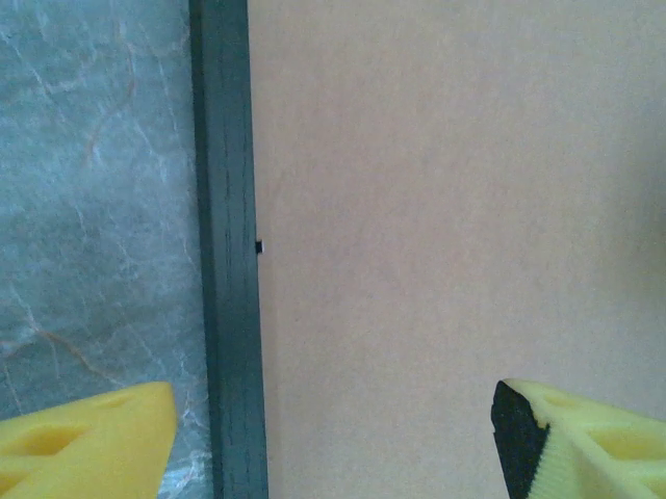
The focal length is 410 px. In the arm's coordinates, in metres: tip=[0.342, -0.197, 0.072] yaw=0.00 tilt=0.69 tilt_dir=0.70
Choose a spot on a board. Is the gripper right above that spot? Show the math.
Board: at (447, 208)
Spot straight below the gripper: (252, 350)
Gap right in the image ~ 0.097 m
Gap up in the image ~ 0.051 m
Image right, in the arm's axes = (cos(yaw), sin(yaw)) = (cos(0.00), sin(0.00)) = (1.000, 0.000)
Image up, in the arm's axes = (-sin(yaw), cos(yaw)) = (0.000, 1.000)
Move = gap right * image right + gap up * image up = 0.097 * (1.000, 0.000) + 0.051 * (0.000, 1.000) = (0.097, 0.051) m
New position = tip + move = (0.342, -0.197) + (0.097, 0.051) = (0.439, -0.146) m
Length of the move = sqrt(0.097**2 + 0.051**2) = 0.110 m
Lined up (within 0.02 m)? 0.110 >= 0.02, so no
